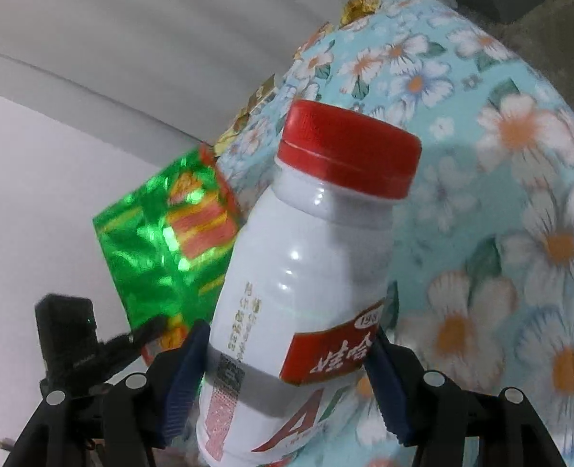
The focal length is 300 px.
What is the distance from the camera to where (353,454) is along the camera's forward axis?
0.412 feet

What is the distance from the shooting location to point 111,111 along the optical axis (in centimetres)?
107.6

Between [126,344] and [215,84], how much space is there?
3.670ft

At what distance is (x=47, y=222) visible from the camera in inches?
43.55

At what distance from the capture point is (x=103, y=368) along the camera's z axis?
0.209m

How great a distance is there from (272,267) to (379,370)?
2.00 inches

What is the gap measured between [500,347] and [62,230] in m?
1.607

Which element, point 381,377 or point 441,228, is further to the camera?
point 441,228

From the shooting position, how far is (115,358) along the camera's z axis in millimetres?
217

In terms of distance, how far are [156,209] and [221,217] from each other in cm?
6.8

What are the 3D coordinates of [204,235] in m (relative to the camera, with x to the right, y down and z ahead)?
(-0.075, 0.002, 0.262)

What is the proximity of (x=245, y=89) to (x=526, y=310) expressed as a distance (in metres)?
1.208

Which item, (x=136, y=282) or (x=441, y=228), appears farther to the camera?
(x=136, y=282)

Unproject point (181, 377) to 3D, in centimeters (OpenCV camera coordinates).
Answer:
(-3.3, 4.4, 7.9)

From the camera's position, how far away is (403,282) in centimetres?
15.8

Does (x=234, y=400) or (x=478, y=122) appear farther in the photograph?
(x=478, y=122)

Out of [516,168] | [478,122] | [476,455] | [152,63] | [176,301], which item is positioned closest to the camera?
[476,455]

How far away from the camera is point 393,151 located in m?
0.073

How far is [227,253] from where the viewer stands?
10.25 inches

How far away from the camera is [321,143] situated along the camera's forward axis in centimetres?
7.4

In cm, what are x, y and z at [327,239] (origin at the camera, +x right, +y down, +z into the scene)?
(1.1, 0.2, 7.9)

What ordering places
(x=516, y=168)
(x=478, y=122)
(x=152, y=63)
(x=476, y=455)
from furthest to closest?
1. (x=152, y=63)
2. (x=478, y=122)
3. (x=516, y=168)
4. (x=476, y=455)
